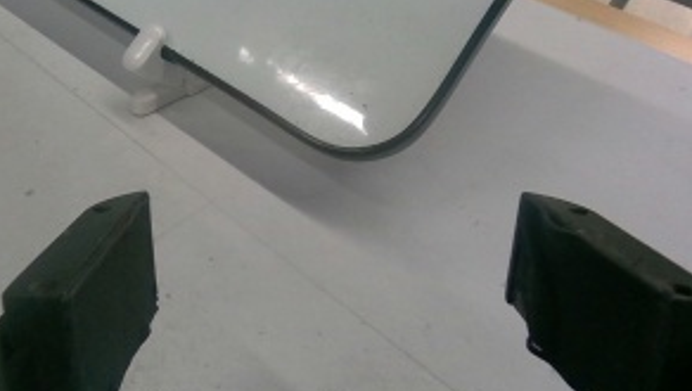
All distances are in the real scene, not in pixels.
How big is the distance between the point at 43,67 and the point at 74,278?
216mm

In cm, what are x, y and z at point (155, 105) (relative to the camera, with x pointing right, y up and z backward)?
(-8.6, 4.1, -22.4)

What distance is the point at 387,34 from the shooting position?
0.618 feet

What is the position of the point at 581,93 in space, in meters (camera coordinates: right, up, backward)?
(0.132, 0.058, -0.308)

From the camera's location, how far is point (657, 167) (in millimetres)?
271

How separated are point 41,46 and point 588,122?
288 millimetres

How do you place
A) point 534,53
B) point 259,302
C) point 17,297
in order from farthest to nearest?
point 534,53, point 259,302, point 17,297

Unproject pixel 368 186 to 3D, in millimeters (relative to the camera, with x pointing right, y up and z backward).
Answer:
(9, 4, -221)

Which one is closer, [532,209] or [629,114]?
[532,209]

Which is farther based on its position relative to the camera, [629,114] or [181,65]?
[629,114]

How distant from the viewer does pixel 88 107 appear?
0.729 feet

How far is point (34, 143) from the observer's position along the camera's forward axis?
201 mm

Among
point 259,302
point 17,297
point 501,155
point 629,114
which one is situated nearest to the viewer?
point 17,297

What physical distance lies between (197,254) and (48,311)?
121 millimetres

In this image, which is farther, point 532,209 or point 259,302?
point 259,302

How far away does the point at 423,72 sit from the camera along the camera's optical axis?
0.599 ft

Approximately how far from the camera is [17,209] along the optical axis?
178mm

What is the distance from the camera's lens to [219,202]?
0.199 metres

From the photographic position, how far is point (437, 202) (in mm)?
222

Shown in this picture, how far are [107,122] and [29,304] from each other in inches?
6.98

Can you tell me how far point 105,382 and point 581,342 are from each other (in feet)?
0.239

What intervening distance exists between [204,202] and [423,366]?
0.099 meters

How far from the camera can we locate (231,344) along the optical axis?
160 millimetres
